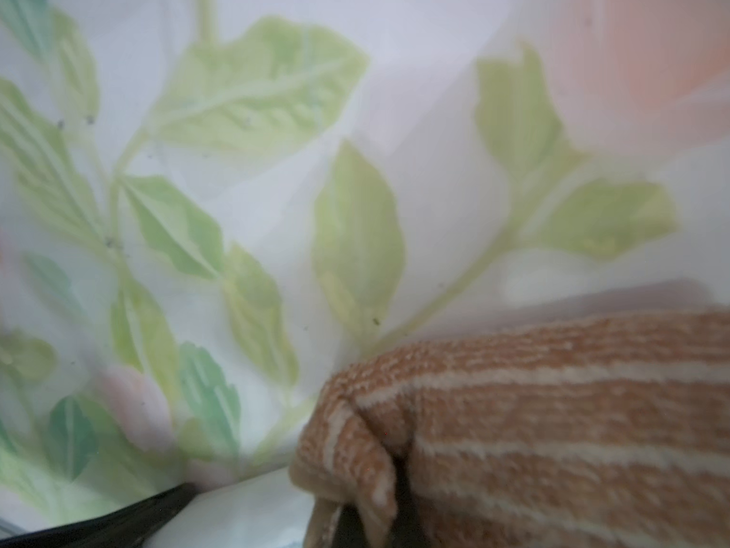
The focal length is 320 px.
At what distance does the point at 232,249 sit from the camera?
0.097 m

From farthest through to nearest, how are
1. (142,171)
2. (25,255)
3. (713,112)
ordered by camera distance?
1. (25,255)
2. (142,171)
3. (713,112)

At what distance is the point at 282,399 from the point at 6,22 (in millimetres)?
126

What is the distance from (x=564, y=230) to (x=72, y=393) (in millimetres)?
192

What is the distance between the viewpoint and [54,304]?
0.413 feet

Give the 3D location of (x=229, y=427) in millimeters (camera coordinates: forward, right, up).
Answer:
(121, -50, -54)

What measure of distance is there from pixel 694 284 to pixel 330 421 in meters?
0.090

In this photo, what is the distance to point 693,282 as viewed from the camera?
68 millimetres

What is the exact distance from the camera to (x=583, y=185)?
68 mm

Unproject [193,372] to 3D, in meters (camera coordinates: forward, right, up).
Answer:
(0.118, -0.062, -0.033)

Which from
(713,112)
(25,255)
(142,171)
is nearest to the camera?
(713,112)

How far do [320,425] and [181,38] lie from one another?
97 millimetres

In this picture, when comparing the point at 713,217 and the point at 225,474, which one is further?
the point at 225,474

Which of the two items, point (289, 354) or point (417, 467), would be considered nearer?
point (417, 467)

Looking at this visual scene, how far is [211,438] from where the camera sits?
12.6cm

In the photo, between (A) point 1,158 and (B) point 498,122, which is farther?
(A) point 1,158

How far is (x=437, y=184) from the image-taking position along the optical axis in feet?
0.251

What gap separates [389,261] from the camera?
8.5 centimetres

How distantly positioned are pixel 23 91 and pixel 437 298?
0.132 metres

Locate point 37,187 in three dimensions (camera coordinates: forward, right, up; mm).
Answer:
(109, -106, 26)

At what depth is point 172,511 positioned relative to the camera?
0.123m

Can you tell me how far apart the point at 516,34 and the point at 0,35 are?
0.446 feet

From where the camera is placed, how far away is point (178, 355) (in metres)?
0.117
